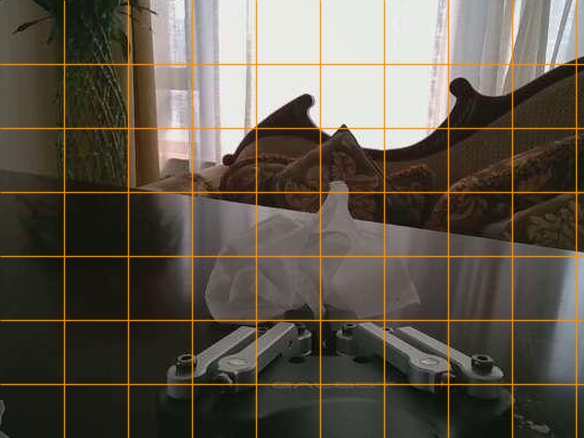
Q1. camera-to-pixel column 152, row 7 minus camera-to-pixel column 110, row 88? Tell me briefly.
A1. The gap is 55 centimetres.

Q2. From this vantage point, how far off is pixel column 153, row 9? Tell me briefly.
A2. Roughly 244 centimetres from the viewpoint.

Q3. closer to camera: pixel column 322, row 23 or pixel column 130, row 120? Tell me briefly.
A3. Pixel column 322, row 23 is nearer the lens.

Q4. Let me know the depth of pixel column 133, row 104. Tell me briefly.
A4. 248 centimetres, roughly.

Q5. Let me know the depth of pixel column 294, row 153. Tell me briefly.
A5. 166 centimetres or so.

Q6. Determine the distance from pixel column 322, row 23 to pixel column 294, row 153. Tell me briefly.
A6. Straight line: 86 centimetres.

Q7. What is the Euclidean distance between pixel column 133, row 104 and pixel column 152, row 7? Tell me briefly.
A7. ~55 centimetres

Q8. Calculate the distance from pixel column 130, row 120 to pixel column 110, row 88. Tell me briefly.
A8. About 59 centimetres.

